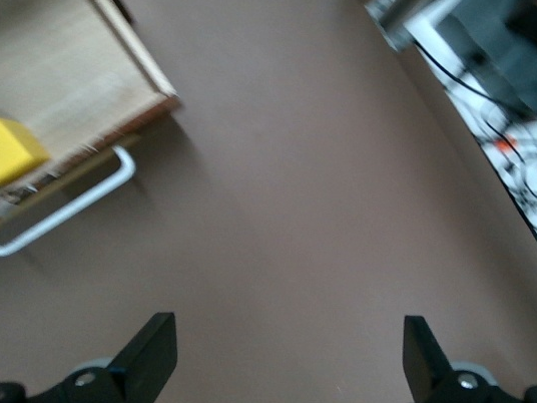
The white handle sits 37.1 centimeters from the gripper's fingertips.
Taken left-right from the claw, the yellow block is located 27.3 centimeters to the left.
The yellow block lies ahead of the gripper tips, along the gripper axis, by 21.7 centimeters.
